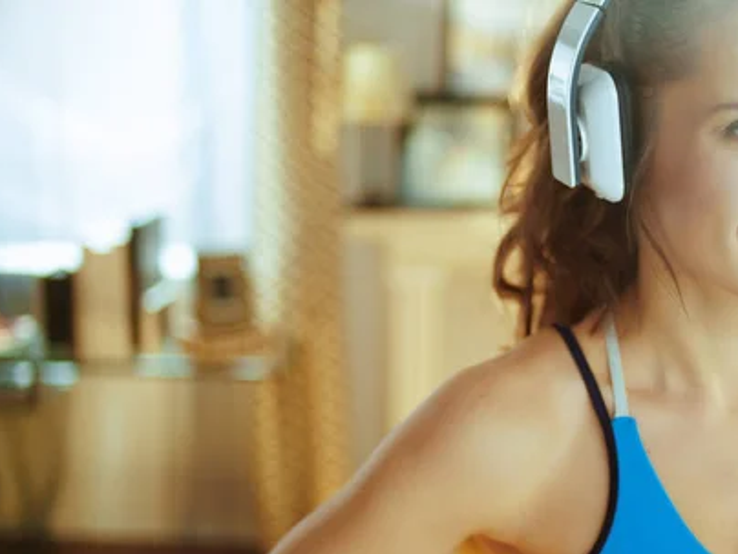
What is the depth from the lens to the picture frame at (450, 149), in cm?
295.1
